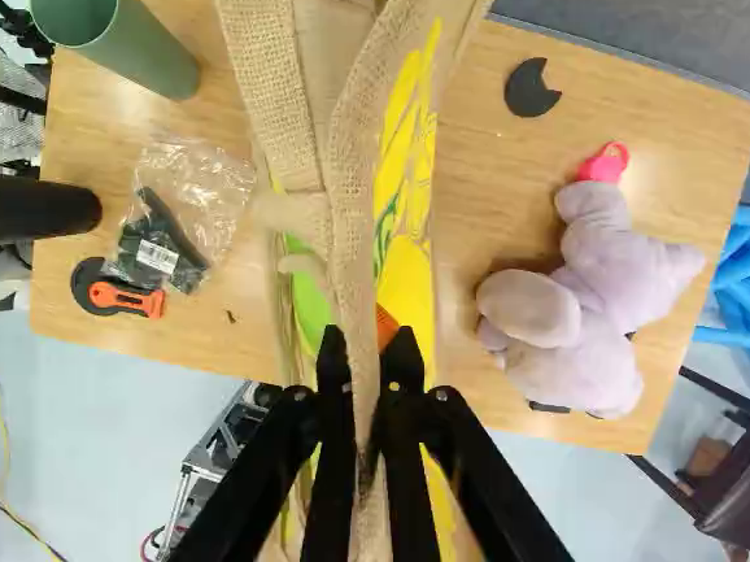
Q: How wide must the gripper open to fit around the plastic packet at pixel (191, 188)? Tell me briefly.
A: roughly 0.152 m
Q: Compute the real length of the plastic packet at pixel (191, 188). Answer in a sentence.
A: I make the plastic packet at pixel (191, 188) about 0.224 m.
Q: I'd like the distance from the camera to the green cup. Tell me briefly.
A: 0.313 m, roughly.
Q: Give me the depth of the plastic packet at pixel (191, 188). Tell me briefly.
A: 0.456 m from the camera.
